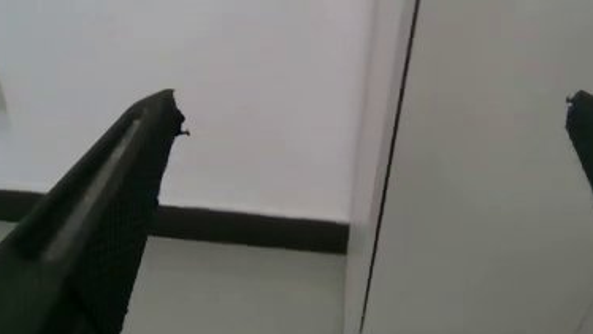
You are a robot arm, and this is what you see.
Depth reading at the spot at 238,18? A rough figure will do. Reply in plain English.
Approximately 632 mm.
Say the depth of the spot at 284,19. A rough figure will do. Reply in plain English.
I'd say 627 mm.
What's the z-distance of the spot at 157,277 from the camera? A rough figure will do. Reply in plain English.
Estimated at 778 mm.
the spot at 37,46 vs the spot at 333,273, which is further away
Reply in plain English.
Looks like the spot at 333,273.
